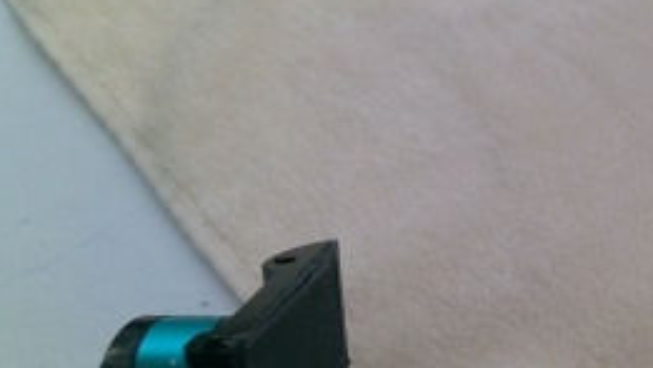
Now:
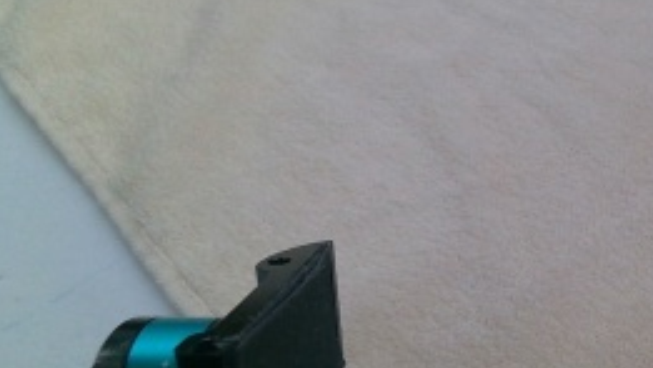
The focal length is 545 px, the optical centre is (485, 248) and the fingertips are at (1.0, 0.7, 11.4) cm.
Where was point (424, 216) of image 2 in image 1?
[457, 168]
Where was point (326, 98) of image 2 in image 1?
[355, 48]
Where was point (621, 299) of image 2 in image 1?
out of view
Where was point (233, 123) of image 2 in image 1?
[260, 71]
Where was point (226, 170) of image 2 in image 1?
[253, 118]
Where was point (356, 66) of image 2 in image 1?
[386, 16]
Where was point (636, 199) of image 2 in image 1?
out of view
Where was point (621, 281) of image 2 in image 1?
out of view
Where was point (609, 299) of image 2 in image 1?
[650, 256]
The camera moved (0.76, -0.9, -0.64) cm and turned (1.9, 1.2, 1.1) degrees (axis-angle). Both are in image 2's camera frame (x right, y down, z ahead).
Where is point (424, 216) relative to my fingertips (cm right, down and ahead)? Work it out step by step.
Match in image 1: (457, 168)
Lens distortion: small
Without the rotation = (457, 168) rotated by (-1.9, -1.2, -1.1) degrees = (444, 187)
Disparity in y = 187 - 216 = -29 px
Pixels from centre = 187 - 248 = -61 px
Depth = (focal length × move down - pixels from centre × move ahead) / disparity = (545 × (-0.9) - (-61) × (-0.64)) / (-29) = (-490.5 - 39.04) / (-29) = -529.54 / (-29) = 18.3 cm
Right of the camera = (x - centre x) × depth / focal length = (424 - 485) × 18.3 / 545 = -2.0 cm
Down from the camera = (y - centre y) × depth / focal length = (216 - 248) × 18.3 / 545 = -1.1 cm
Offset = (right, down, depth) - fingertips = (-2.0, -1.1, 18.3) - (1.0, 0.7, 11.4) = (-3.0, -1.8, 6.9) cm
Between the fingers? no
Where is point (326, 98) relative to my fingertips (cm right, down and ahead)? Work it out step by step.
Match in image 1: (355, 48)
Lens distortion: small
Without the rotation = (355, 48) rotated by (-1.9, -1.2, -1.1) degrees = (341, 70)
Disparity in y = 70 - 98 = -28 px
Pixels from centre = 70 - 248 = -178 px
Depth = (focal length × move down - pixels from centre × move ahead) / disparity = (545 × (-0.9) - (-178) × (-0.64)) / (-28) = (-490.5 - 113.92) / (-28) = -604.42 / (-28) = 21.6 cm
Right of the camera = (x - centre x) × depth / focal length = (326 - 485) × 21.6 / 545 = -6.3 cm
Down from the camera = (y - centre y) × depth / focal length = (98 - 248) × 21.6 / 545 = -5.9 cm
Offset = (right, down, depth) - fingertips = (-6.3, -5.9, 21.6) - (1.0, 0.7, 11.4) = (-7.3, -6.6, 10.2) cm
Between the fingers? no
